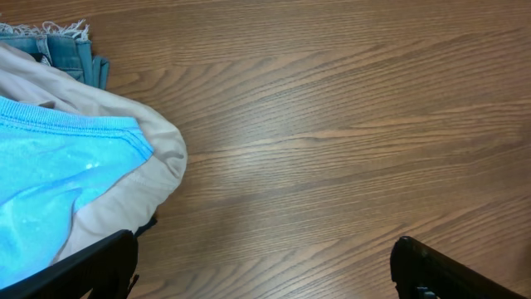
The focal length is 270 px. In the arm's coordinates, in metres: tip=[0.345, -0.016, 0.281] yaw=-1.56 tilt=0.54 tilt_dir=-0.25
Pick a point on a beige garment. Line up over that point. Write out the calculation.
Beige garment: at (36, 84)
Spot straight below the gripper: (233, 185)
Error right in the picture ~ -0.186 m
Error up in the picture ~ 0.100 m
Picture right, in the arm's axes = (cos(yaw), sin(yaw)) = (cos(-1.56), sin(-1.56)) = (0.011, -1.000)
Picture up, in the arm's axes = (-sin(yaw), cos(yaw)) = (1.000, 0.011)
Move = error right * picture right + error up * picture up = -0.186 * (0.011, -1.000) + 0.100 * (1.000, 0.011) = (0.098, 0.187) m
Goal = tip + move = (0.345, -0.016) + (0.098, 0.187) = (0.443, 0.171) m
Length of the move = sqrt(0.098**2 + 0.187**2) = 0.211 m
Lined up already (within 0.02 m)? 0.211 >= 0.02, so no
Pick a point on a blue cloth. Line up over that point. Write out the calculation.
Blue cloth: at (70, 153)
Spot straight below the gripper: (233, 185)
Error right in the picture ~ -0.152 m
Error up in the picture ~ 0.038 m
Picture right, in the arm's axes = (cos(yaw), sin(yaw)) = (cos(-1.56), sin(-1.56)) = (0.011, -1.000)
Picture up, in the arm's axes = (-sin(yaw), cos(yaw)) = (1.000, 0.011)
Move = error right * picture right + error up * picture up = -0.152 * (0.011, -1.000) + 0.038 * (1.000, 0.011) = (0.036, 0.152) m
Goal = tip + move = (0.345, -0.016) + (0.036, 0.152) = (0.381, 0.136) m
Length of the move = sqrt(0.036**2 + 0.152**2) = 0.156 m
Lined up already (within 0.02 m)? 0.156 >= 0.02, so no
